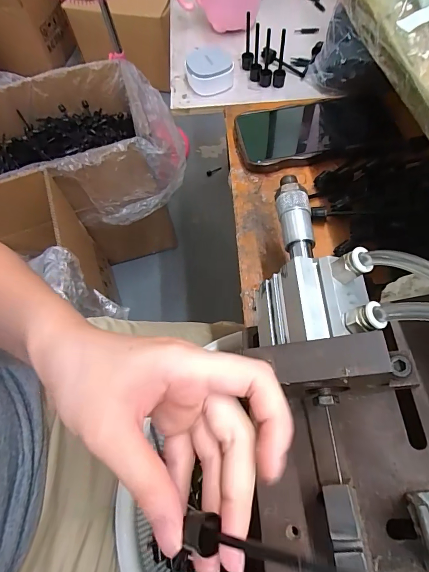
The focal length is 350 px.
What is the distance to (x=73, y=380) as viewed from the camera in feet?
0.568

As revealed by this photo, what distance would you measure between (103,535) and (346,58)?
57.5 centimetres

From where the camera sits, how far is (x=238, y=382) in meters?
0.164

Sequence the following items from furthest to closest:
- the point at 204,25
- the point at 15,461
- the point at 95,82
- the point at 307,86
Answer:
the point at 95,82, the point at 204,25, the point at 307,86, the point at 15,461

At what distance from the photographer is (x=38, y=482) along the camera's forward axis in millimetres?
344

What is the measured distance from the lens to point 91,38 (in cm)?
134.9

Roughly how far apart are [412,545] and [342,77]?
1.375 ft

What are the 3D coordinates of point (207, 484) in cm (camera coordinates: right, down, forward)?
(-0.3, 9.7, 18.0)

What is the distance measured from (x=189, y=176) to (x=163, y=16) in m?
0.570

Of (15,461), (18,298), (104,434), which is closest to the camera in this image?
(104,434)

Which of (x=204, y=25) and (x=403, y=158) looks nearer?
(x=403, y=158)

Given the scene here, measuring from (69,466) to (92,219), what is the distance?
26.34 inches

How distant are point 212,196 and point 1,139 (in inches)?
25.96

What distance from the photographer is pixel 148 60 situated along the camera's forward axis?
137.4 cm

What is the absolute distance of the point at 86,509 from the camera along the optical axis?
1.276 ft

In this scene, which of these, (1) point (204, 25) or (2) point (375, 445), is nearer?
(2) point (375, 445)

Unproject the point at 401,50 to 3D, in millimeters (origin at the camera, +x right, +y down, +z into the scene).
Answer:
(115, -145, 203)

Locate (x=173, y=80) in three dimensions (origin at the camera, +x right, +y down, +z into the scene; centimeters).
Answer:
(-5.1, -26.1, 42.8)

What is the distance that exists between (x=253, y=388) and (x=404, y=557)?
0.414ft

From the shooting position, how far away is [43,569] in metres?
0.344

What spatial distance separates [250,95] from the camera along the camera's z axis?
0.410m

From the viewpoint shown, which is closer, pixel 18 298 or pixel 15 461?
pixel 18 298

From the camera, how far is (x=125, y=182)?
0.849m
